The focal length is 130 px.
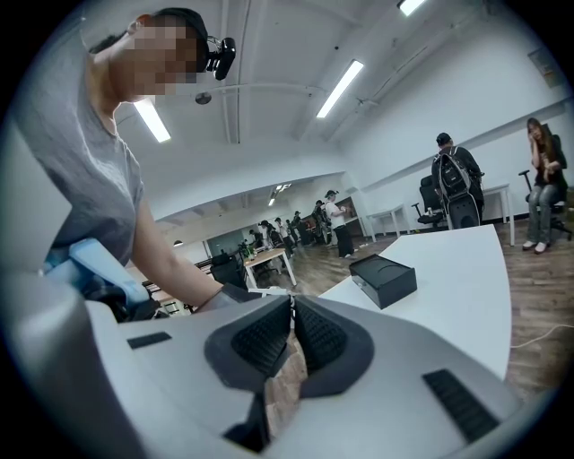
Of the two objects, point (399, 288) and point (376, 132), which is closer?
point (399, 288)

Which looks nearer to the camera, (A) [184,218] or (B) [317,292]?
(B) [317,292]

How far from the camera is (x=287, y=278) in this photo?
265.8cm

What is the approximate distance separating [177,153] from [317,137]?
10.273 feet

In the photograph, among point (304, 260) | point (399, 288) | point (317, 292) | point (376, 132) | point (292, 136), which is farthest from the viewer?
point (304, 260)

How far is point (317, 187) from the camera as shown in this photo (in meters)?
4.444

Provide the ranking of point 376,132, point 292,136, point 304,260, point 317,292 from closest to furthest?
1. point 317,292
2. point 376,132
3. point 292,136
4. point 304,260

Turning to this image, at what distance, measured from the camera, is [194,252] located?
12.706 feet

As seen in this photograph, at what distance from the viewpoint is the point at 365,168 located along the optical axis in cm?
275.0

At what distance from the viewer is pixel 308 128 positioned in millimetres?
2436

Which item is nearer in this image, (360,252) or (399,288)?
(399,288)

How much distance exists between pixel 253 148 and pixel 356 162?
2.377 meters

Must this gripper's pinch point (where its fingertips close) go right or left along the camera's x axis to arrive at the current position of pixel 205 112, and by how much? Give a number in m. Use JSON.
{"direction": "left", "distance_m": 1.281}

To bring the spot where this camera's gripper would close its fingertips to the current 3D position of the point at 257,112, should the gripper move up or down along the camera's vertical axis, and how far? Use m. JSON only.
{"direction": "up", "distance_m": 2.011}

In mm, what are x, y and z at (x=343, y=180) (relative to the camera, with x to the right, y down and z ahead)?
(1385, -1189, 3272)

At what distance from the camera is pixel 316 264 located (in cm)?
287.0

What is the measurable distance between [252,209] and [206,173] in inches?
80.82

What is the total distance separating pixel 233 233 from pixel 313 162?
3030 mm

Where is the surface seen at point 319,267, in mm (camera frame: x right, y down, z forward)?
(618, 828, 2656)

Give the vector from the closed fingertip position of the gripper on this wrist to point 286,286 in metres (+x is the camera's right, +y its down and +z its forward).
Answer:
(-0.040, 1.001, 2.177)

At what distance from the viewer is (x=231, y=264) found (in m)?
1.989

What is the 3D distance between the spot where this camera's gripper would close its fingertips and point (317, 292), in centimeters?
191.9

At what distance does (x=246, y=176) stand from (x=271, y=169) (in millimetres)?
511

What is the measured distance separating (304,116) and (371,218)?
270.7cm

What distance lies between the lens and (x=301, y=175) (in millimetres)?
2750

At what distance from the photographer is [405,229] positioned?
91.72 inches

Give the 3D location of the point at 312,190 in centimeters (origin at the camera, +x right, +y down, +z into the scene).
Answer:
(79.0, -123.0, 448.2)
